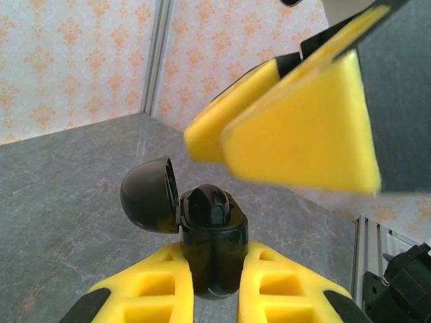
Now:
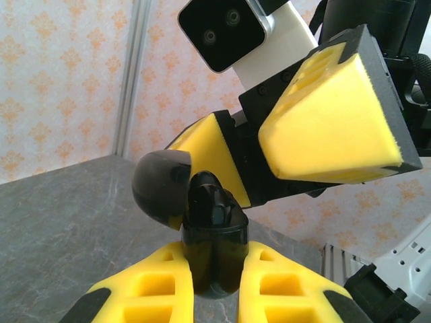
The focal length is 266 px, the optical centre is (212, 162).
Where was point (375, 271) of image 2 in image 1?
[429, 253]
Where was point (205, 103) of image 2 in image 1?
[240, 60]
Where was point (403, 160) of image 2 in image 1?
moved
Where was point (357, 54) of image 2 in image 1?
moved
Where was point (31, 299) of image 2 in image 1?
[68, 250]
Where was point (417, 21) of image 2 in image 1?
out of view
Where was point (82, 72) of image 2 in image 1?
[111, 21]
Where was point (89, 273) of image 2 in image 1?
[121, 229]
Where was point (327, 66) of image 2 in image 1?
moved
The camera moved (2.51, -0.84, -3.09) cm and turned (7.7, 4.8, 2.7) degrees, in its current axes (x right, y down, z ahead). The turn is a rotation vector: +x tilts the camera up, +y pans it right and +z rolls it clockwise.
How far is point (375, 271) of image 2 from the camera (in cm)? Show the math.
Match in image 1: (429, 253)
Lens distortion: small
Corrected for the turn = (429, 253) rotated by (-7.7, -4.8, -2.7) degrees = (409, 278)
Disparity in x = 409 − 375 = 34 px
Pixels from centre = 409 − 212 = 197 px
Depth = (focal length × move right − pixels from centre × move ahead) ÷ disparity = (266 × 2.51 − 197 × (-3.09)) ÷ 34 = (667.66 − (-608.73)) ÷ 34 = 1276.39 ÷ 34 = 37.5 cm
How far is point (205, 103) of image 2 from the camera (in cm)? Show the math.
Match in image 1: (240, 60)
Lens distortion: small
Corrected for the turn = (240, 60) rotated by (-7.7, -4.8, -2.7) degrees = (213, 99)
Disparity in x = 213 − 205 = 8 px, too small to triangulate
Depth ≈ 78.1 cm
